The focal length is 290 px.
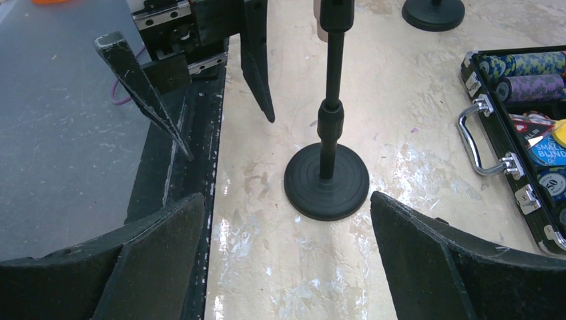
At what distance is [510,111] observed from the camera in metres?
0.40

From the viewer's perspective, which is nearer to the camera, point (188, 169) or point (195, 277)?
point (195, 277)

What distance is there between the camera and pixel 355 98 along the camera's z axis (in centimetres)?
45.2

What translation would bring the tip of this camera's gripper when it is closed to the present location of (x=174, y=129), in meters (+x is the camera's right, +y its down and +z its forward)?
(-0.102, -0.058, 0.115)

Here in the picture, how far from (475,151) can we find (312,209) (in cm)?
23.0

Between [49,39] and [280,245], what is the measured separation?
634mm

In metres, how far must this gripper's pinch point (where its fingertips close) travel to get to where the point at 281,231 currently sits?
0.21

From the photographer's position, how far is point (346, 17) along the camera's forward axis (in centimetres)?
17.5

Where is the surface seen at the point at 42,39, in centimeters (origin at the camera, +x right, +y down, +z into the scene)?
(-49.9, -25.4, 58.1)

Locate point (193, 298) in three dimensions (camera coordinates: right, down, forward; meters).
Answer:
(-0.105, 0.149, 0.319)

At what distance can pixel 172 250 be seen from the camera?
0.362 feet

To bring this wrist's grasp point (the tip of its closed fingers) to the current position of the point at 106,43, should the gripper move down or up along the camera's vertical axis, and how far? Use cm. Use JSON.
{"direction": "up", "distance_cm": 11.2}

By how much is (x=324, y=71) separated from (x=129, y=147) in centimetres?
33.0

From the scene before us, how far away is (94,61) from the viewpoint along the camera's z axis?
1.751 feet

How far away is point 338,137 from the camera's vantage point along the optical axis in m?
0.28

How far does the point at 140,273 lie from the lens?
87 millimetres

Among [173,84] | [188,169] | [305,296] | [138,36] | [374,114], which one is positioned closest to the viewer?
[173,84]

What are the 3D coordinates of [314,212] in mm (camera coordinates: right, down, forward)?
(31, 58, 351)

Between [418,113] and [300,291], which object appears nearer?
[300,291]

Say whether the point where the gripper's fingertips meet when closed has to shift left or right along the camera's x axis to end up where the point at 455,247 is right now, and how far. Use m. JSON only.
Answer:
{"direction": "right", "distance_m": 0.047}

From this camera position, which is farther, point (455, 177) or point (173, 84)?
point (455, 177)

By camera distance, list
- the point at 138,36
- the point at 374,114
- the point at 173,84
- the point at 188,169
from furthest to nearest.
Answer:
1. the point at 138,36
2. the point at 374,114
3. the point at 188,169
4. the point at 173,84

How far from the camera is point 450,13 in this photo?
1.701ft

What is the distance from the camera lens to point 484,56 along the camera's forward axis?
0.42 m

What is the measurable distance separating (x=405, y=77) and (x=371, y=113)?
96 mm

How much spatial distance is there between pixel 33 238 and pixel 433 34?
2.248 feet

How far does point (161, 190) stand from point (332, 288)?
0.25 meters
